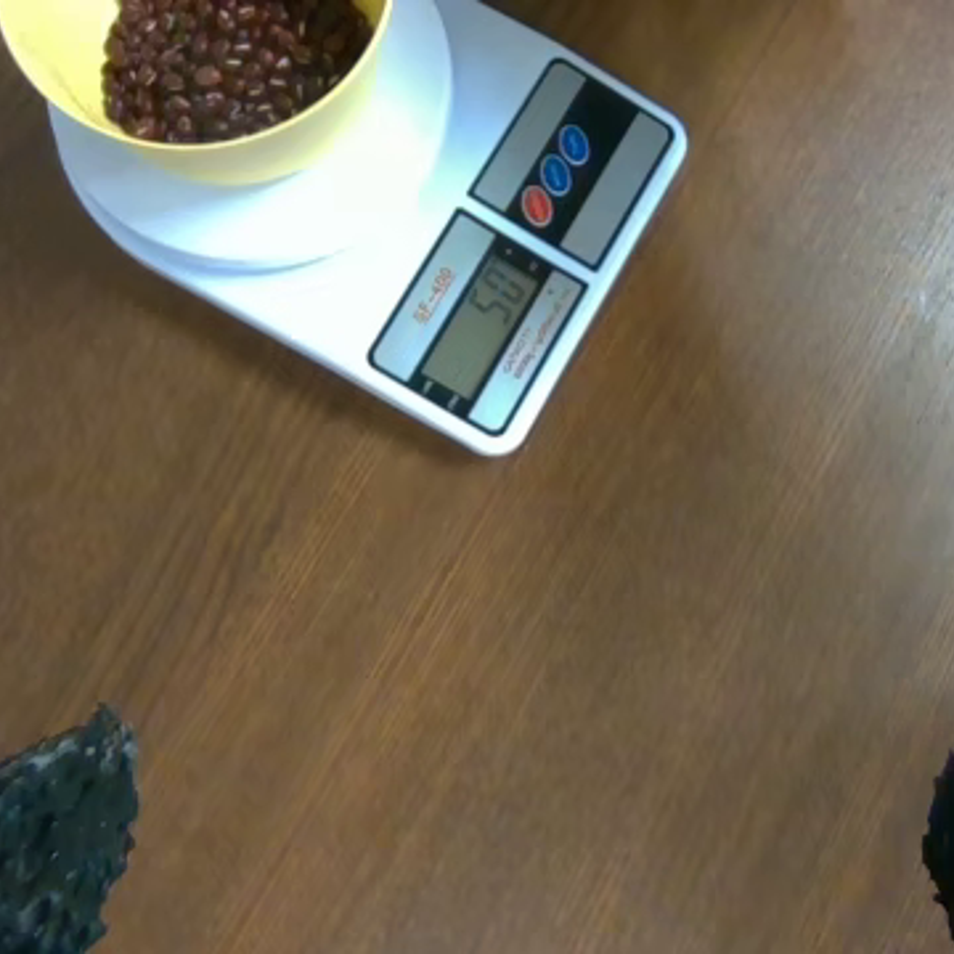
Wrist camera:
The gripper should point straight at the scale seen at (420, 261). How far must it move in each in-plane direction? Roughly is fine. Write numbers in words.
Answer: left five centimetres and up one centimetre
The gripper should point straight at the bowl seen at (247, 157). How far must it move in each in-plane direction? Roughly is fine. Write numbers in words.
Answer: left nine centimetres and up five centimetres
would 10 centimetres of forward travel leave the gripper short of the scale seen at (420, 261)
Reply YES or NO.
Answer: YES
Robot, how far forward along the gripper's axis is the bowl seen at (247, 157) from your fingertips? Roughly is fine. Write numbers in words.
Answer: twenty-one centimetres
